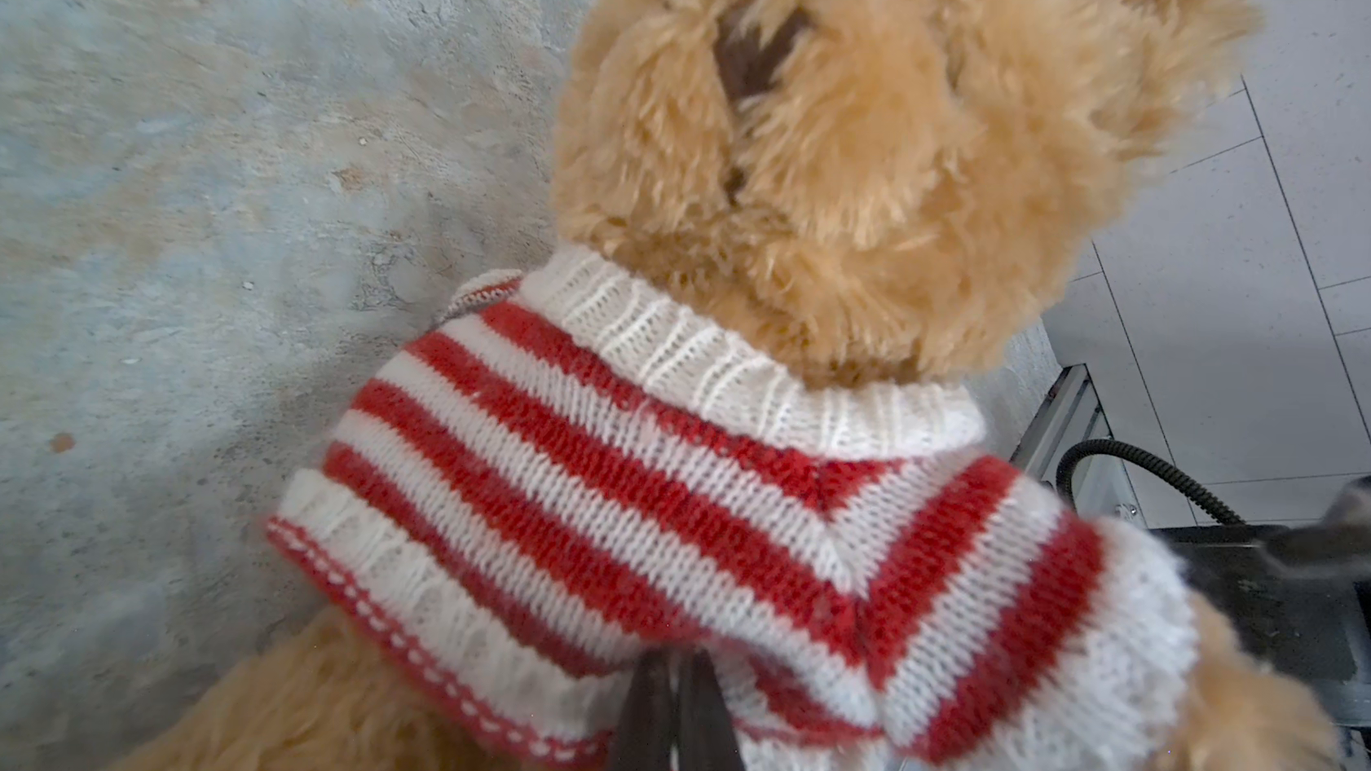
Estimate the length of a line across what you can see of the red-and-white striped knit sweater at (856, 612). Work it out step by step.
Physical size ≈ 14.3 cm
Endpoints: (339, 424), (1169, 726)
Size in pixels = √((1169 − 339)² + (726 − 424)²) = 883 px
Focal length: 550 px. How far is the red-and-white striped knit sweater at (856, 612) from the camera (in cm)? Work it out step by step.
Distance = focal length × physical size / size in pixels = 550 × 14.3 / 883 = 8.9 cm
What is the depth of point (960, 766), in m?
0.077
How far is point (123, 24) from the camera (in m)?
0.135
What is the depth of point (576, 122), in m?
0.101
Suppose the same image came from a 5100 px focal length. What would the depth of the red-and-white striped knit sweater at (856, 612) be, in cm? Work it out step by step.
Distance = focal length × physical size / size in pixels = 5100 × 14.3 / 883 = 82.6 cm
